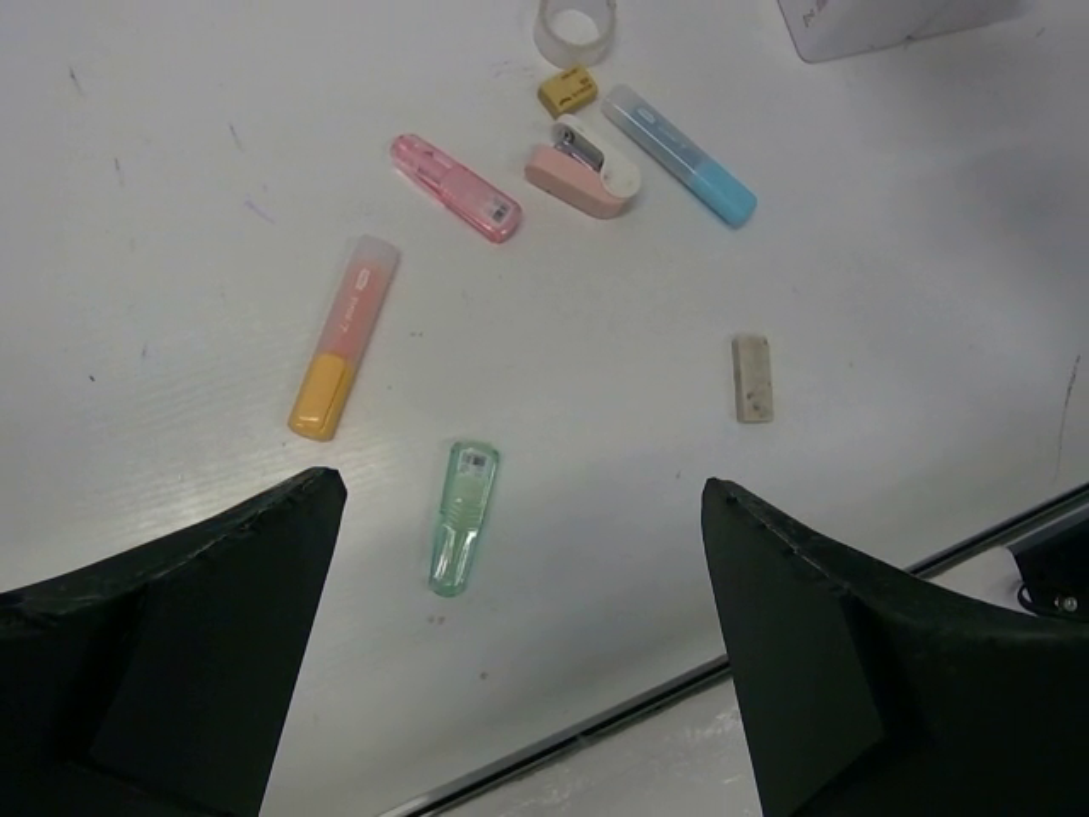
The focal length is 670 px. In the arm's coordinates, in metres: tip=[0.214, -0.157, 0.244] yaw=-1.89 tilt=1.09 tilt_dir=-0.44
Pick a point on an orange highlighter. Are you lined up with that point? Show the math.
Orange highlighter: at (344, 336)
Going straight down, the gripper lands at: (438, 519)
Gap right in the picture ≈ -0.055 m
Gap up in the picture ≈ 0.097 m
Picture right, in the arm's axes = (cos(yaw), sin(yaw)) = (cos(-1.89), sin(-1.89)) = (-0.314, -0.949)
Picture up, in the arm's axes = (-sin(yaw), cos(yaw)) = (0.949, -0.314)
Move = gap right * picture right + gap up * picture up = -0.055 * (-0.314, -0.949) + 0.097 * (0.949, -0.314) = (0.109, 0.022) m
Goal = tip + move = (0.214, -0.157) + (0.109, 0.022) = (0.323, -0.135) m
Distance to move = sqrt(0.109^2 + 0.022^2) = 0.111 m
Lined up (within 0.02 m)? 0.111 >= 0.02, so no
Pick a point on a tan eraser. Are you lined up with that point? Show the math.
Tan eraser: at (752, 377)
Going straight down, the gripper lands at: (438, 519)
Gap right in the picture ≈ 0.191 m
Gap up in the picture ≈ 0.091 m
Picture right, in the arm's axes = (cos(yaw), sin(yaw)) = (cos(-1.89), sin(-1.89)) = (-0.314, -0.949)
Picture up, in the arm's axes = (-sin(yaw), cos(yaw)) = (0.949, -0.314)
Move = gap right * picture right + gap up * picture up = 0.191 * (-0.314, -0.949) + 0.091 * (0.949, -0.314) = (0.026, -0.210) m
Goal = tip + move = (0.214, -0.157) + (0.026, -0.210) = (0.240, -0.367) m
Distance to move = sqrt(0.026^2 + (-0.210)^2) = 0.212 m
Lined up (within 0.02 m)? 0.212 >= 0.02, so no
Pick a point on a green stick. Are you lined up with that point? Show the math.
Green stick: at (463, 540)
Going straight down, the gripper lands at: (438, 519)
Gap right in the picture ≈ 0.013 m
Gap up in the picture ≈ -0.011 m
Picture right, in the arm's axes = (cos(yaw), sin(yaw)) = (cos(-1.89), sin(-1.89)) = (-0.314, -0.949)
Picture up, in the arm's axes = (-sin(yaw), cos(yaw)) = (0.949, -0.314)
Move = gap right * picture right + gap up * picture up = 0.013 * (-0.314, -0.949) + (-0.011) * (0.949, -0.314) = (-0.015, -0.009) m
Goal = tip + move = (0.214, -0.157) + (-0.015, -0.009) = (0.199, -0.166) m
Distance to move = sqrt((-0.015)^2 + (-0.009)^2) = 0.017 m
Lined up (within 0.02 m)? 0.017 < 0.02, so yes
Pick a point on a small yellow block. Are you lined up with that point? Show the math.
Small yellow block: at (569, 89)
Going straight down, the gripper lands at: (438, 519)
Gap right in the picture ≈ 0.068 m
Gap up in the picture ≈ 0.265 m
Picture right, in the arm's axes = (cos(yaw), sin(yaw)) = (cos(-1.89), sin(-1.89)) = (-0.314, -0.949)
Picture up, in the arm's axes = (-sin(yaw), cos(yaw)) = (0.949, -0.314)
Move = gap right * picture right + gap up * picture up = 0.068 * (-0.314, -0.949) + 0.265 * (0.949, -0.314) = (0.230, -0.148) m
Goal = tip + move = (0.214, -0.157) + (0.230, -0.148) = (0.444, -0.305) m
Distance to move = sqrt(0.230^2 + (-0.148)^2) = 0.274 m
Lined up (within 0.02 m)? 0.274 >= 0.02, so no
